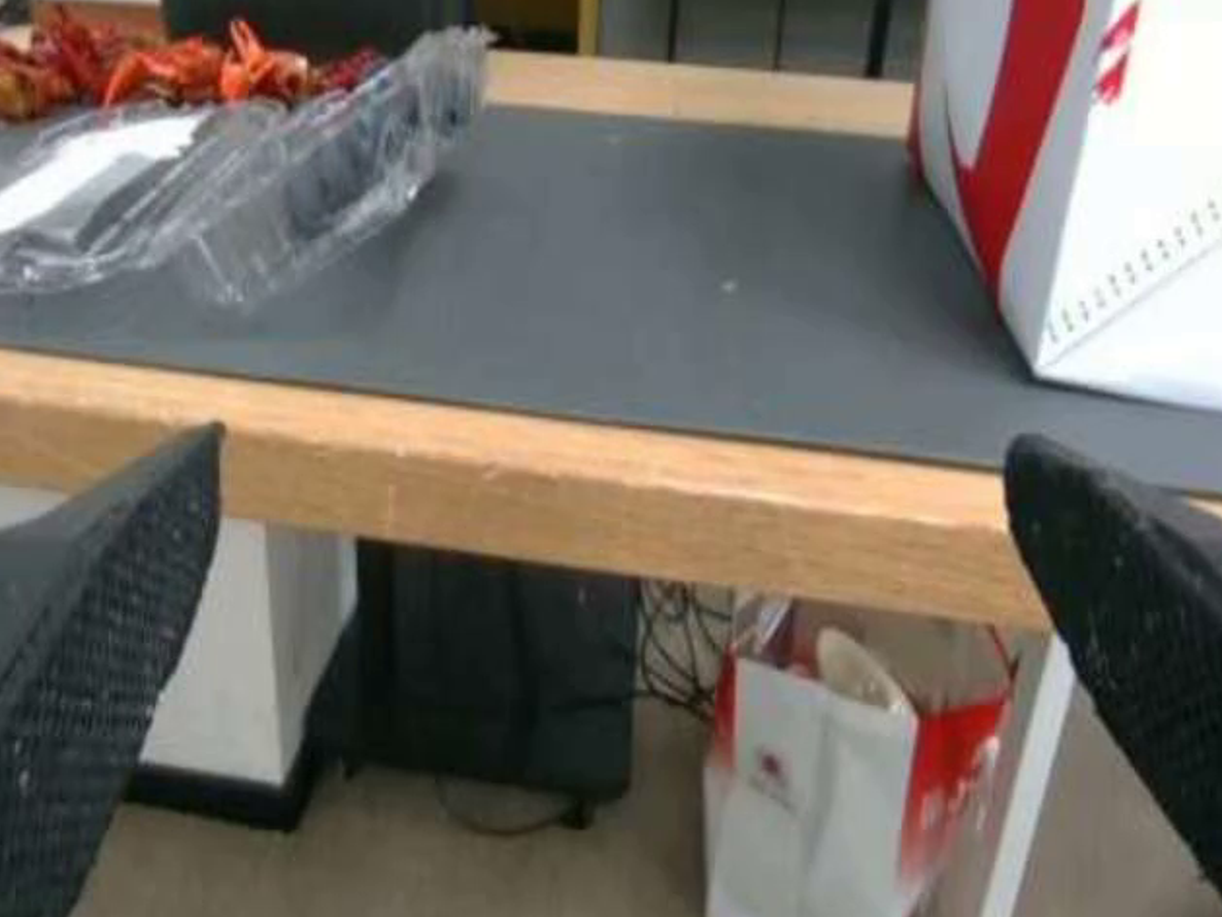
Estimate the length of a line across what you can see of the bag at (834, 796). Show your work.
Physical size ≈ 27.6 cm
Edge pixels: (706, 764), (960, 828)
Apparent size = √((960 - 706)² + (828 - 764)²) = 262 px
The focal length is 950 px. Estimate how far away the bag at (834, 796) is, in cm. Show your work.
Depth = focal length · physical size / apparent size = 950 · 27.6 / 262 = 100.1 cm
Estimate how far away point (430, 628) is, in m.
1.39
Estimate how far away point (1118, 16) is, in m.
0.29
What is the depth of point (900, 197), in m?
0.52
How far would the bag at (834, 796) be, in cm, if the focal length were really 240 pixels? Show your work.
Depth = focal length · physical size / apparent size = 240 · 27.6 / 262 = 25.3 cm
